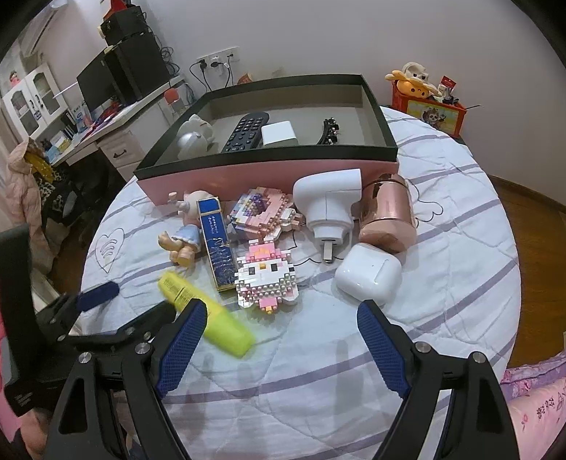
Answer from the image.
In the depth comparison of point (291,336) and point (398,359), the closer one is point (398,359).
The distance from the camera to point (395,304) is 14.1 cm.
The estimated depth of point (443,246) from the camera is 15.8 cm.
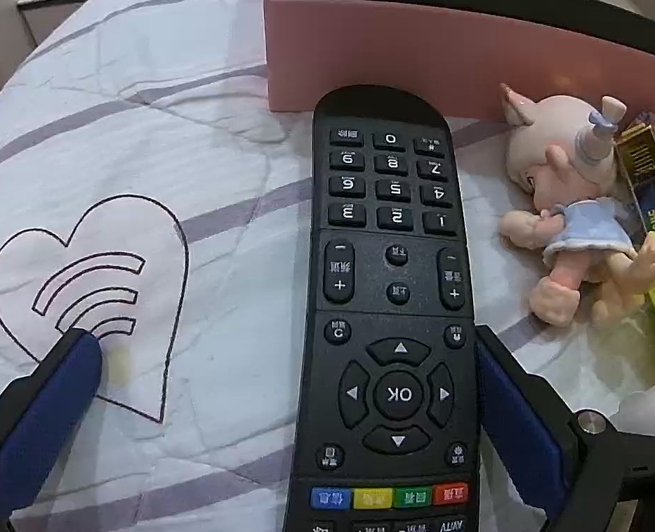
In the depth comparison of point (53,306) and point (114,93), the closer one is point (53,306).
The distance from the camera to point (71,195) is 11.8 cm.
The estimated depth of point (291,124) from the camera is 14.1 cm.
